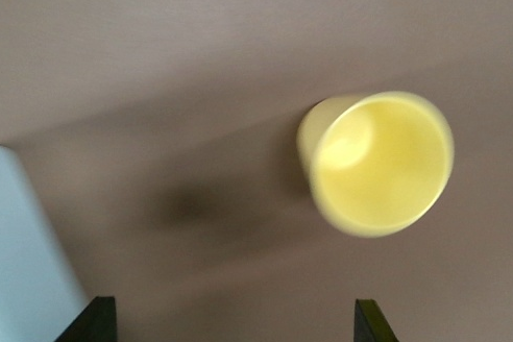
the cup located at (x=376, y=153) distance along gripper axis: 12 cm.
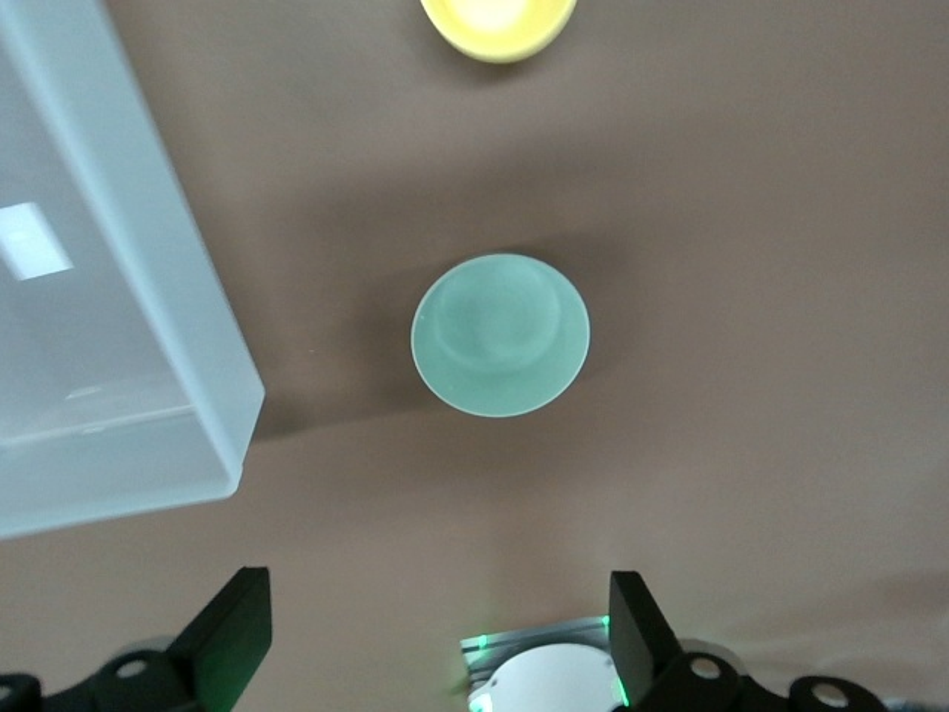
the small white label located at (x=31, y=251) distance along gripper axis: 22 cm.
